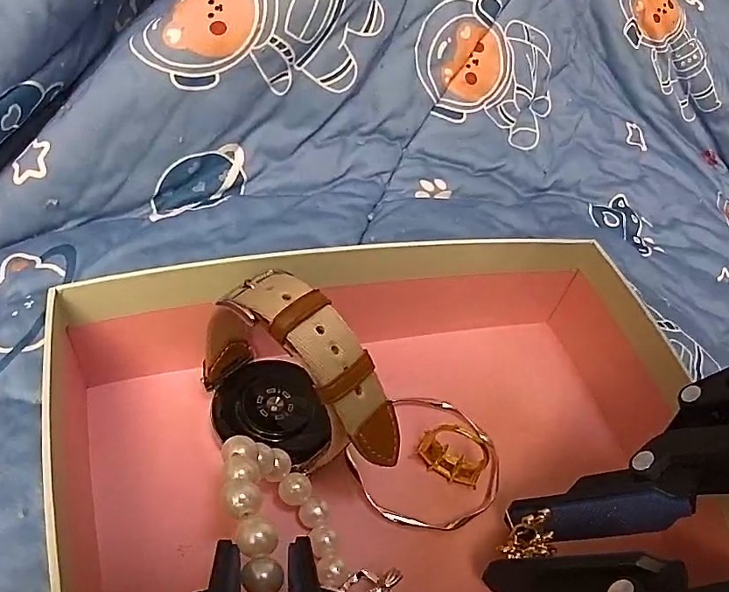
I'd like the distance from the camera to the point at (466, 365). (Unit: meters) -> 0.206 meters
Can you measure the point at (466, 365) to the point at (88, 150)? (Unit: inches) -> 7.1 inches
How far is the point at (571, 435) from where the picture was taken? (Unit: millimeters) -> 195 millimeters
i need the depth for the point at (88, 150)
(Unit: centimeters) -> 20.4 centimeters
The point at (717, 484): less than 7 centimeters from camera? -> no
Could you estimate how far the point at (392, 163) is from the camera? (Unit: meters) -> 0.281 meters
